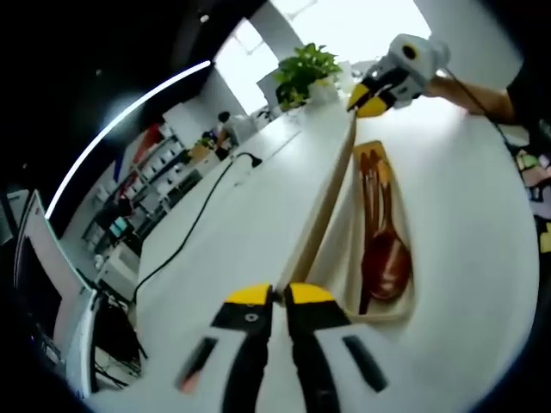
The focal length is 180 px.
<question>Of the spot at x=216, y=325 and the spot at x=231, y=189, which is a longer way from the camera? Reply in plain English.</question>
<answer>The spot at x=231, y=189 lies farther out.</answer>
<question>Tell me how far into the scene the spot at x=244, y=171 sits, measured from the camera. In centimetres, please. Reply in plain English.</question>
<answer>Around 57 centimeters.</answer>
<question>Where along the depth axis is the spot at x=374, y=254, counting from the camera, in centimetres? Reply in plain English.</question>
<answer>13 centimeters.</answer>
<question>What depth does the camera see the spot at x=161, y=287 at, in centimetres? Reply in plain English.</question>
<answer>The depth is 29 centimeters.</answer>
<question>Any idea how far the spot at x=216, y=325 is from the spot at x=374, y=254, in centimetres? Reply in plain English.</question>
<answer>12 centimeters or so.</answer>
